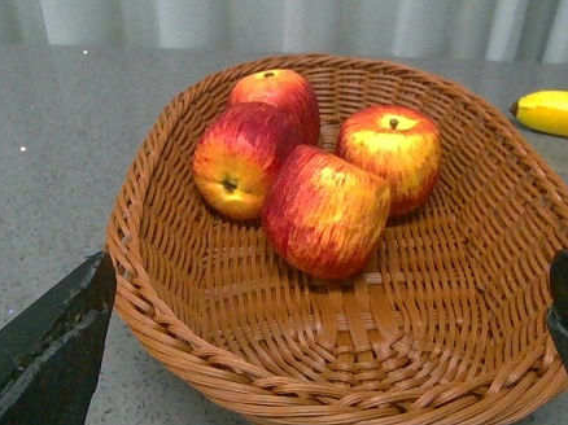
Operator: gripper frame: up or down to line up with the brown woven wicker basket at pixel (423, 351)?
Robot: You'd move down.
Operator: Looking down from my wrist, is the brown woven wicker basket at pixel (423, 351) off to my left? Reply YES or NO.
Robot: NO
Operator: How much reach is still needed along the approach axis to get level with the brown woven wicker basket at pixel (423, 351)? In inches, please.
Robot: 3.5 in along the approach axis.
